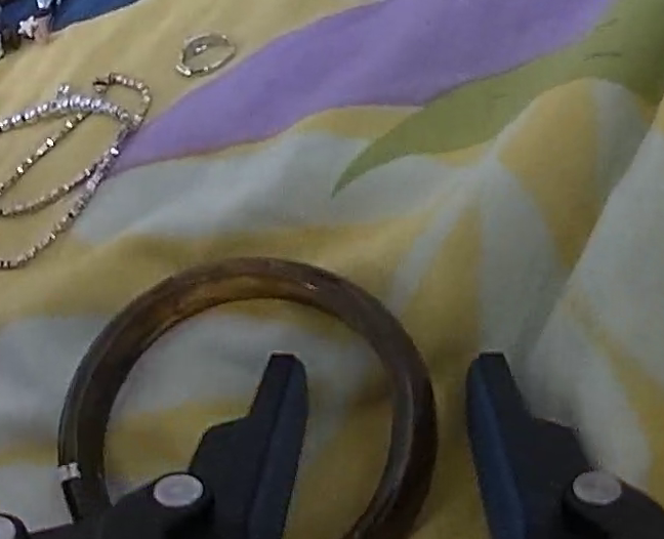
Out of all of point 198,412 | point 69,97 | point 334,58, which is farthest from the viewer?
point 69,97

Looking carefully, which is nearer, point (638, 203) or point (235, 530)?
point (235, 530)

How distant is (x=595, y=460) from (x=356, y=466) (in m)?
0.042

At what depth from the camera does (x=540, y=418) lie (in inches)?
3.97

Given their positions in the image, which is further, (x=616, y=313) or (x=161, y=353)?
(x=161, y=353)

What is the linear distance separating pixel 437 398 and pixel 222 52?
0.132m

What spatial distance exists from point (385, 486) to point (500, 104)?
3.57 inches

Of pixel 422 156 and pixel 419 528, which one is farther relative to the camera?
pixel 422 156

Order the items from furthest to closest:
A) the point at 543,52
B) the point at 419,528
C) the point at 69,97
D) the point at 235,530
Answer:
the point at 69,97, the point at 543,52, the point at 419,528, the point at 235,530

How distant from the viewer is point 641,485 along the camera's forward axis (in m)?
0.085

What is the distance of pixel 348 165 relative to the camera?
14.4 centimetres

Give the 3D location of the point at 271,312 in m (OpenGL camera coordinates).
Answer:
(-0.013, -0.009, -0.129)

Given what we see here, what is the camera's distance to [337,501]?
4.21 inches

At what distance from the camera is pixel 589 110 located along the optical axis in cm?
12.3

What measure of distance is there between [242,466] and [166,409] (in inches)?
1.71

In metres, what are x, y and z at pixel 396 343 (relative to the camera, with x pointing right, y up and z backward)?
(0.011, -0.014, -0.114)

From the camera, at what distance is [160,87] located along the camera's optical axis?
0.189 meters

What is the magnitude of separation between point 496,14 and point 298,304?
3.85 inches

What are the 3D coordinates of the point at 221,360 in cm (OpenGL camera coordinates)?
(-2.2, -1.9, -12.6)

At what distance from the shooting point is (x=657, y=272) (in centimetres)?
9.9

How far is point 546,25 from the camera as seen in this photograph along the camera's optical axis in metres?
0.152

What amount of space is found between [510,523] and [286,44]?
0.146 meters

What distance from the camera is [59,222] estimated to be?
0.163 meters
